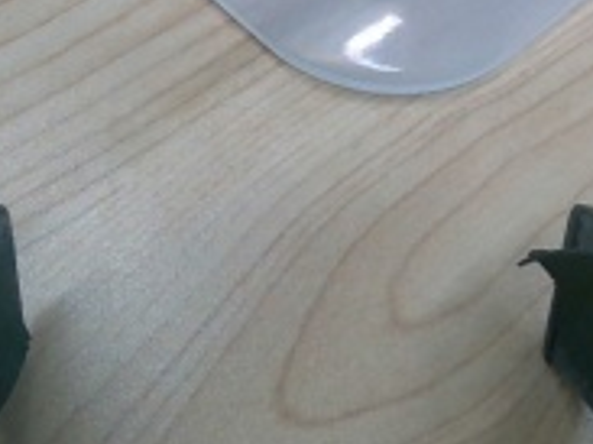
From the camera, how far is the spot at (x=111, y=108)?
(a) 40.2cm
(b) 73.1cm
(c) 22.1cm
(d) 12.1cm
(d)
Estimate depth: the spot at (x=21, y=150).
(a) 7.2cm
(b) 11.6cm
(b)
how far the spot at (x=228, y=34) from the spot at (x=231, y=98)
1.4cm
